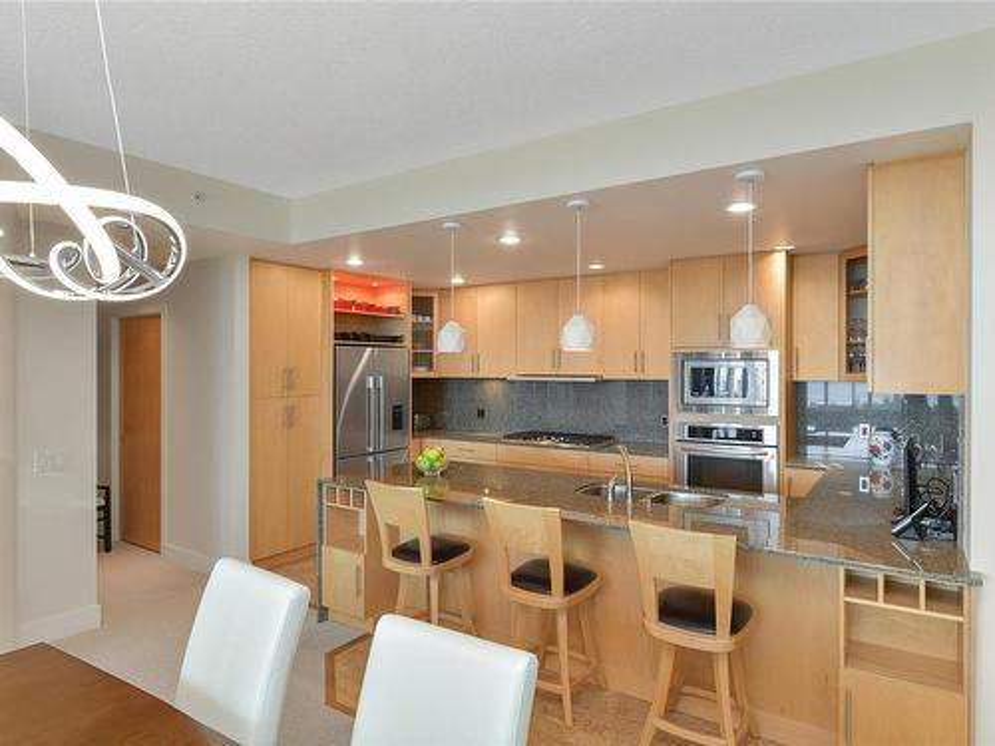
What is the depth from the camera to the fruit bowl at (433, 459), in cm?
361.6
